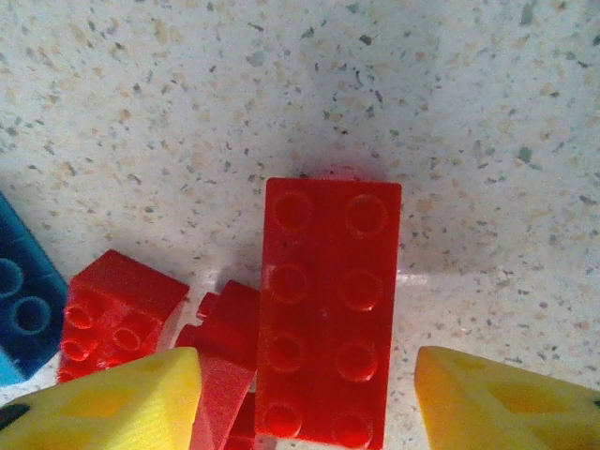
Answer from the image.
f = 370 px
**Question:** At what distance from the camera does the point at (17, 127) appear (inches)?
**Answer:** 4.5 in

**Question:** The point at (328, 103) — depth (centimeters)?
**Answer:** 9.4 cm

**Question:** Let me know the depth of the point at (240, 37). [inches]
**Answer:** 3.6 in

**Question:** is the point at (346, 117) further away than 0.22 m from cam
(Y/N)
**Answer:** N

